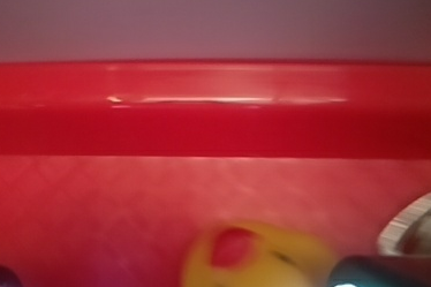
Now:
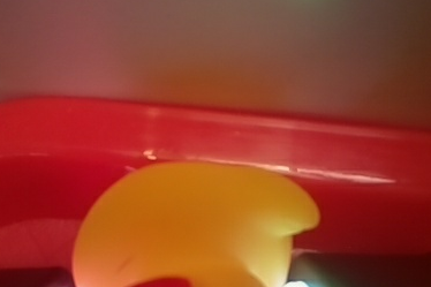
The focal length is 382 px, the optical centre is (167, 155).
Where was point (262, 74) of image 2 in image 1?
[96, 31]
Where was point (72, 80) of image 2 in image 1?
out of view
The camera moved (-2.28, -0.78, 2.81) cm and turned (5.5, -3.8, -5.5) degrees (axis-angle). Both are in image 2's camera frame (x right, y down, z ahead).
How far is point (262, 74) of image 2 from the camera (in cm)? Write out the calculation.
Match in image 1: (96, 31)
Lens distortion: small
Without the rotation = (96, 31) rotated by (-5.5, 3.8, 5.5) degrees = (133, 67)
Disparity in x = 133 − 262 = -129 px
Pixels from centre = 133 − 167 = -34 px
Depth = (focal length × move right − pixels from centre × move ahead) / disparity = (382 × (-2.28) − (-34) × 2.81) / (-129) = (-870.96 − (-95.54)) / (-129) = -775.42 / (-129) = 6.0 cm
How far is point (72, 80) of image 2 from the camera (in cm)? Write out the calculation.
Match in image 1: out of view, so can't triangulate
Depth ≈ 6.9 cm
